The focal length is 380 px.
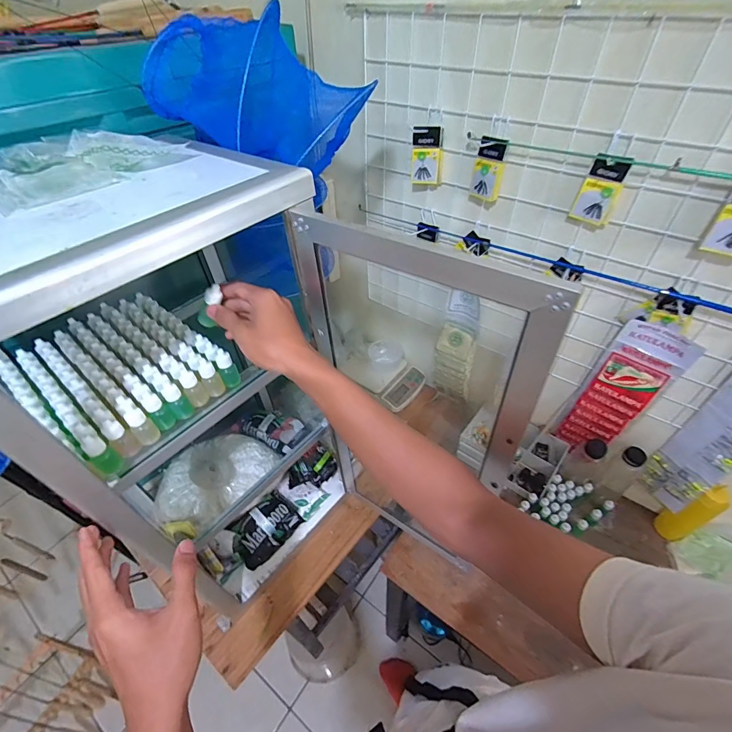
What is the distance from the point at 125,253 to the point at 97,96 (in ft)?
1.229

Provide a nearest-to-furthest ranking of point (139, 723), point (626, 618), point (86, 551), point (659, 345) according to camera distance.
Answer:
point (626, 618)
point (139, 723)
point (86, 551)
point (659, 345)

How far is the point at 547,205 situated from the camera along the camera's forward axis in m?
0.631

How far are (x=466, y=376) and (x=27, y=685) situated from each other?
58.89 inches

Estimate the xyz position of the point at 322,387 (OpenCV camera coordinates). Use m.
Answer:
(-0.047, 0.024, 0.412)

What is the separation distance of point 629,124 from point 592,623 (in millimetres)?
613

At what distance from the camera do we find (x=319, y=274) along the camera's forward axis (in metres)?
0.438

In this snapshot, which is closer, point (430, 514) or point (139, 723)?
point (139, 723)

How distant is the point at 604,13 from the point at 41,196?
68.0cm

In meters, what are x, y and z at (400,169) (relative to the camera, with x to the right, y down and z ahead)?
(0.070, -0.398, 0.761)

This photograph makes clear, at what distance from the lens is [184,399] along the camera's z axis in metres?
0.454

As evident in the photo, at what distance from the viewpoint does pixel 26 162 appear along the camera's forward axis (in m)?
0.413

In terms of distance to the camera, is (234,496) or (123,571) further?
(234,496)

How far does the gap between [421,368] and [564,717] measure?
2.727 feet

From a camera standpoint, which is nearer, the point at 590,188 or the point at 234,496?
the point at 590,188

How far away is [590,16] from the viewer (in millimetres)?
479

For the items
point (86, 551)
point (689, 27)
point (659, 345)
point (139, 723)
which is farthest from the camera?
point (659, 345)

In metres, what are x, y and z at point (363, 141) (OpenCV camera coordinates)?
(-0.005, -0.462, 0.774)

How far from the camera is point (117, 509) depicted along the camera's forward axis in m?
0.396

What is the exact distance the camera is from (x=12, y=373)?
1.528ft

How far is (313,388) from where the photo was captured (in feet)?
1.359

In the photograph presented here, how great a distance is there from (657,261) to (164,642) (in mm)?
787

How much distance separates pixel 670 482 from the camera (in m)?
0.770
